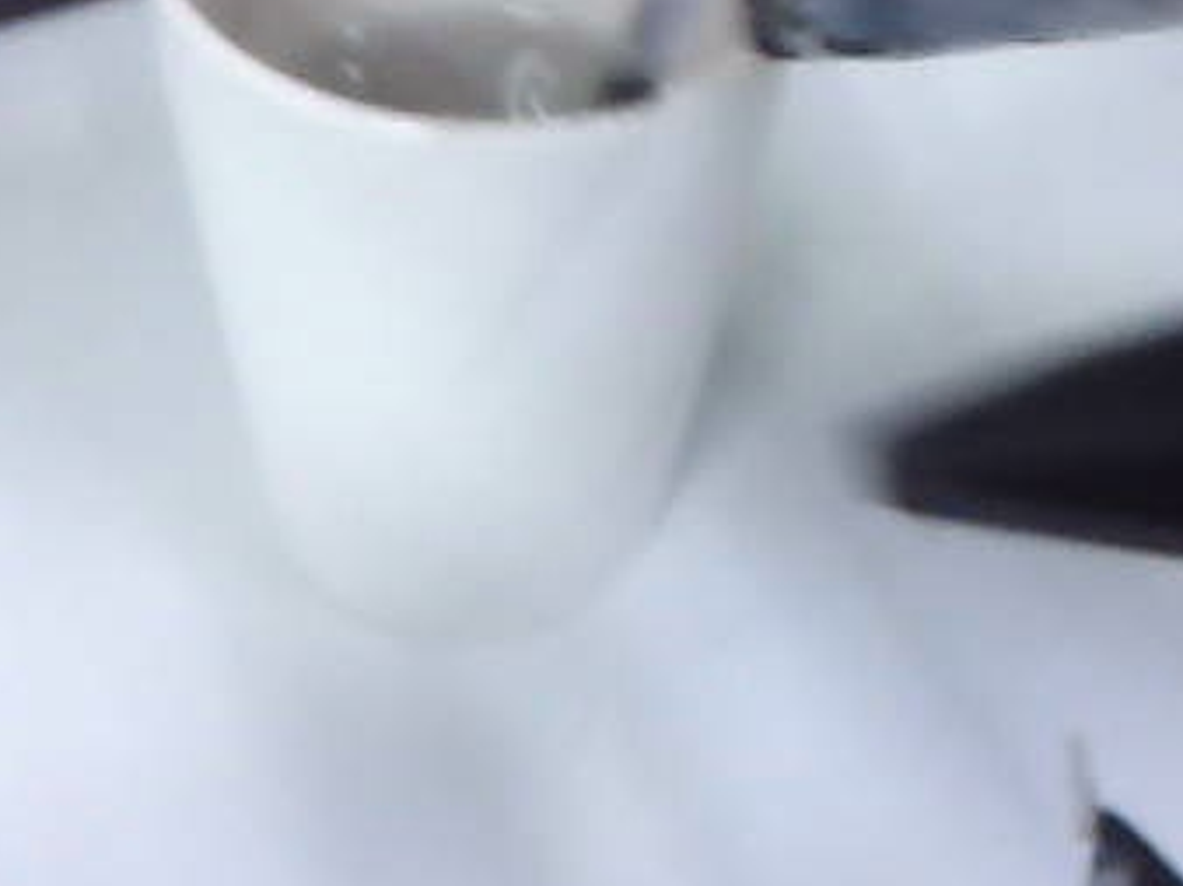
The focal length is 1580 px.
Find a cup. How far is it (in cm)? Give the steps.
Pixel: (470, 306)
Opposite edges: (176, 123), (740, 230)
Span in the image = sqrt((740 - 176)^2 + (230 - 123)^2) = 574 px
Real span ≈ 7.3 cm
Depth = focal length * real span / span in the image = 1580 * 7.3 / 574 = 20.1 cm
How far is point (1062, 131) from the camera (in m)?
0.359
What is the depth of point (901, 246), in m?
0.330
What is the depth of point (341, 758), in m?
0.244
